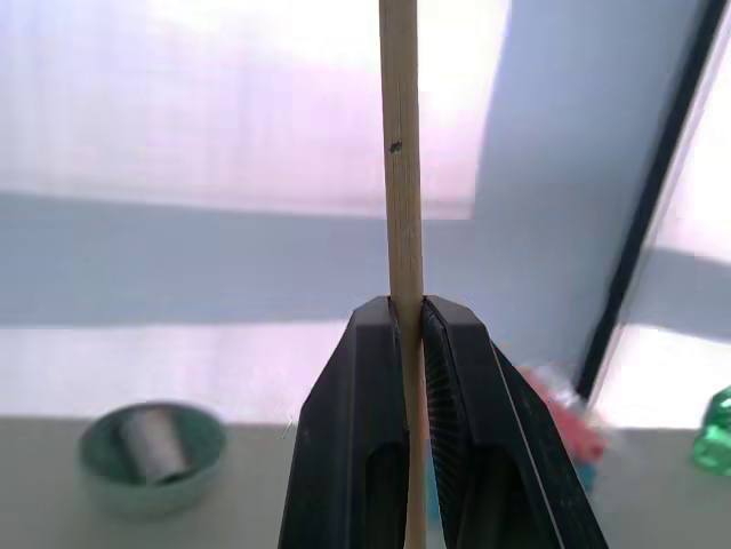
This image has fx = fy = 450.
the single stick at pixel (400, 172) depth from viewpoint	4 inches.
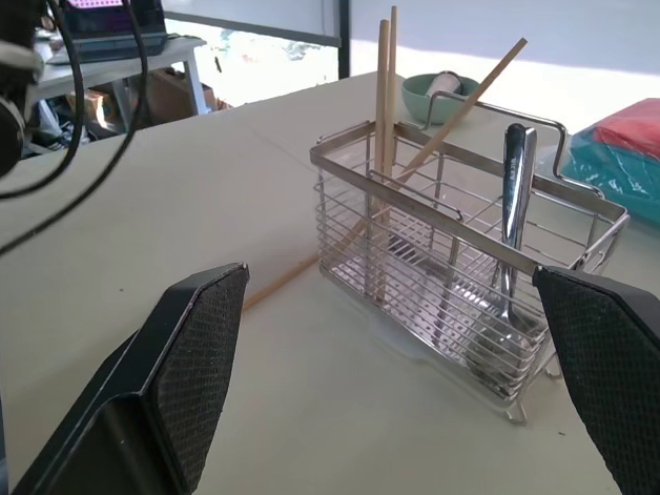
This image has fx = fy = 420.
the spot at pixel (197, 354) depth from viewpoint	3 inches.
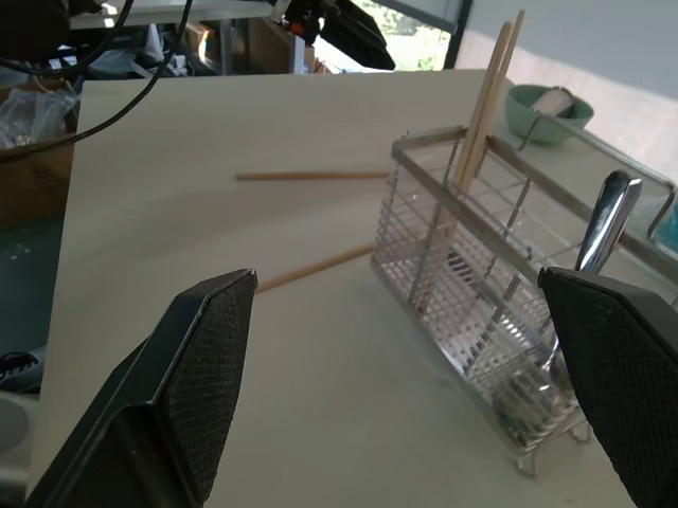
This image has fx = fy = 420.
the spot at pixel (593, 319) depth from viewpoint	3 inches.
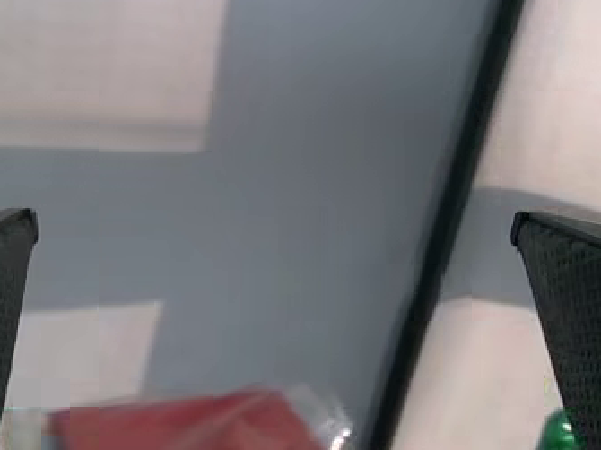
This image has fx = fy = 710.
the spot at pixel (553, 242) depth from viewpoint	4 inches.
